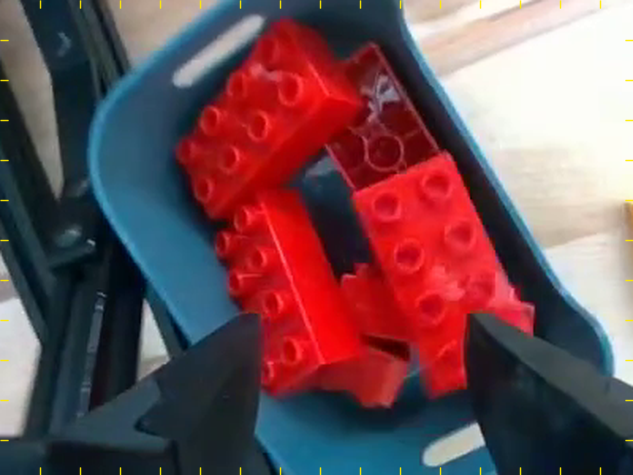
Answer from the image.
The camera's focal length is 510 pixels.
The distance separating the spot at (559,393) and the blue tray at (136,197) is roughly 0.134 meters.
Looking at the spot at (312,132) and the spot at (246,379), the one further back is the spot at (312,132).
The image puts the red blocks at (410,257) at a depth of 0.152 meters.
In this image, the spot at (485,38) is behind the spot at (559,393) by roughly 0.113 meters.
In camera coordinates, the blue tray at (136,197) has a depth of 0.163 meters.
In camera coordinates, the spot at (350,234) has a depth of 0.202 meters.
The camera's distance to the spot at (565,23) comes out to 0.178 meters.
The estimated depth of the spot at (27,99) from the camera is 0.215 meters.
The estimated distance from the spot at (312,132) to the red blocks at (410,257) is 0.048 meters.
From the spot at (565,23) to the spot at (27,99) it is 0.211 meters.
